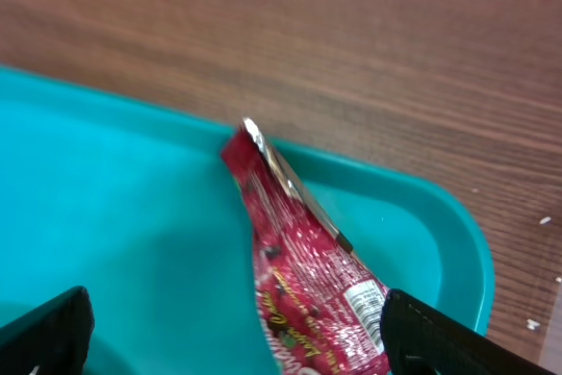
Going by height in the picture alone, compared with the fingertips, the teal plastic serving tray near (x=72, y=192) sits higher.
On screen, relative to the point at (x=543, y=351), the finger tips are higher.
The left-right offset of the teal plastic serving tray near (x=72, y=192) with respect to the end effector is 8.6 cm to the left.
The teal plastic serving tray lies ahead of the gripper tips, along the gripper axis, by 8.8 cm.
